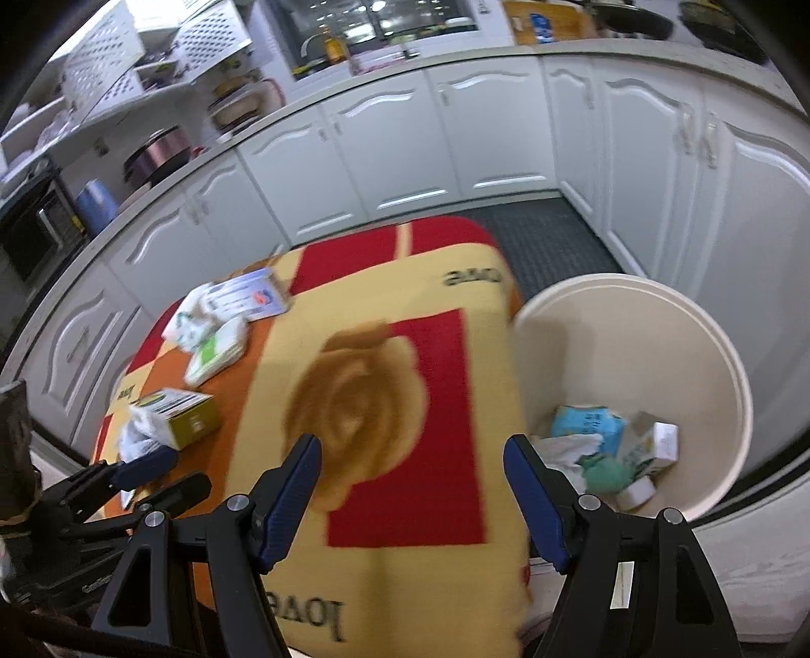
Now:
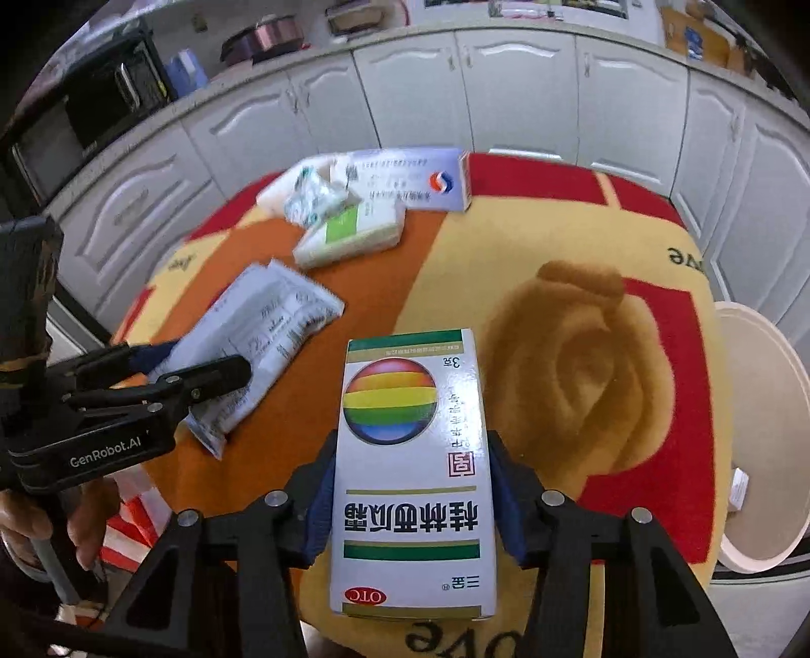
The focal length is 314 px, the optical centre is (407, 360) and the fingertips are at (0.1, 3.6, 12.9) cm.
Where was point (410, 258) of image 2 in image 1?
[251, 363]
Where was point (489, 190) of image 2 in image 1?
[305, 285]
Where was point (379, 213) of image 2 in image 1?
[226, 336]
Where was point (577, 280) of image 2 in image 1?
[349, 343]
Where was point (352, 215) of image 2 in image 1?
[214, 341]
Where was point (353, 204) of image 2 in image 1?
[219, 327]
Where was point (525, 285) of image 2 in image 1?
[314, 361]
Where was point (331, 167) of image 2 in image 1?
[200, 302]
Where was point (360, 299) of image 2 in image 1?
[224, 402]
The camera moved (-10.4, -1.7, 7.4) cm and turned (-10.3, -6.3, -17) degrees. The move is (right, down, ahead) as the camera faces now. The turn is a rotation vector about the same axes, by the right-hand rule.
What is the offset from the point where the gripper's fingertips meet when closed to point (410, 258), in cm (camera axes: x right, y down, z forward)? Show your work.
In image 1: (251, 363)
Lens distortion: too large to triangulate
Estimated depth ≈ 19.5 cm
Right of the camera ≈ 0.2 cm
Down from the camera ≈ -6.5 cm
From the fingertips = (right, down, depth) − fingertips = (0.2, -6.5, 19.5) − (0.1, 3.6, 12.9) = (0.1, -10.1, 6.6) cm
Would closing now pinch that exact spot? no
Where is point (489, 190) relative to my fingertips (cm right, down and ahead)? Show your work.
In image 1: (305, 285)
Lens distortion: too large to triangulate
Estimated depth ≈ 22.4 cm
Right of the camera ≈ 6.8 cm
Down from the camera ≈ -14.0 cm
From the fingertips = (right, down, depth) − fingertips = (6.8, -14.0, 22.4) − (0.1, 3.6, 12.9) = (6.7, -17.6, 9.5) cm
Would closing now pinch that exact spot? no
